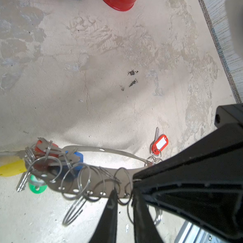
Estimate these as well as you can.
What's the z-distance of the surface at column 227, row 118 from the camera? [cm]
Approximately 10.1 cm

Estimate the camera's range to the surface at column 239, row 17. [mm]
Approximately 58 mm

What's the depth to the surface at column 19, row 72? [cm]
Approximately 17.4 cm

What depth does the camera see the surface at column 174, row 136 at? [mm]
Approximately 301 mm

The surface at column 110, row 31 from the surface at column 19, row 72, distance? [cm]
Approximately 15.9 cm

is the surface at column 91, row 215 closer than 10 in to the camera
Yes

